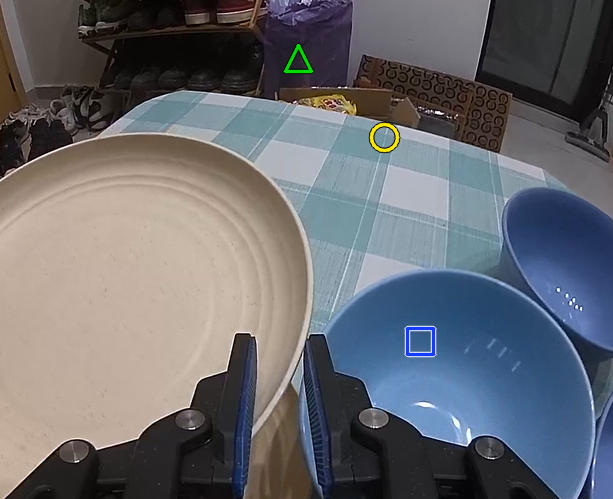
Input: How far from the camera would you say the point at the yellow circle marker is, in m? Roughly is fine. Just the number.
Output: 0.49
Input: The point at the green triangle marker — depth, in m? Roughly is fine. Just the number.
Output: 0.86
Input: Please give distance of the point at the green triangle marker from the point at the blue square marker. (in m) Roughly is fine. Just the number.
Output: 0.82
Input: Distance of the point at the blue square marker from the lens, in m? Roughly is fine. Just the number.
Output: 0.24
